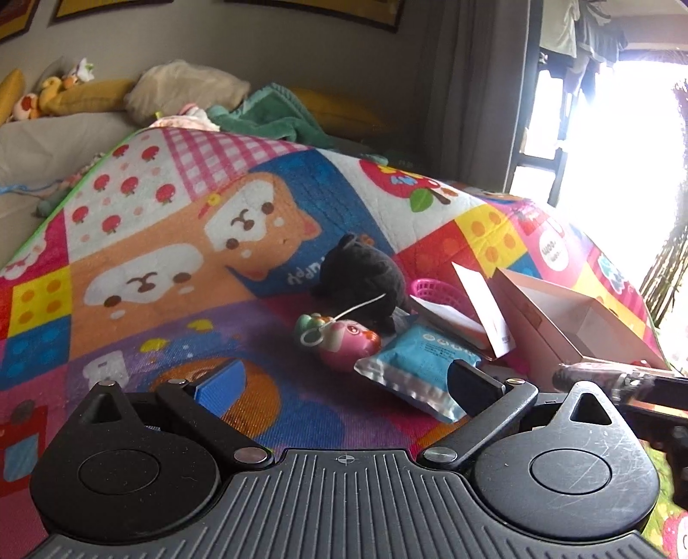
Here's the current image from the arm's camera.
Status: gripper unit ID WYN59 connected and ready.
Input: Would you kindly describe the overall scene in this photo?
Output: A black gripper reaches in from the bottom of the view towards a few small items, including a plush toy, a packet and an open box, on a brightly patterned cover. Behind them are cushions and soft toys against a wall. Bright daylight comes in from the right, where some clothes are hanging.
Input: Which of the blue wipes packet at pixel (419, 370) and the pink basket at pixel (434, 290) is at the front, depth-wise? Reply in plain English.
Output: The closer one is the blue wipes packet.
Input: In three-dimensional space, how far apart are the green towel at pixel (275, 114) and the spot at pixel (572, 318)? Reply in plain English.
Output: Estimated: 84.8 cm.
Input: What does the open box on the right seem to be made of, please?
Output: Cardboard, it seems.
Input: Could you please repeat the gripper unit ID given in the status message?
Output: WYN59
Input: How much distance separates the camera from the green towel at pixel (275, 114)? Reply in plain English.
Output: The depth is 79.4 cm.
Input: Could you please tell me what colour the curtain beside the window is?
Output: The curtain is grey.
Input: Quick check: how far is the surface at (553, 368) from the blue wipes packet at pixel (419, 370)? Reply in plain English.
Output: Close to 13.0 cm.
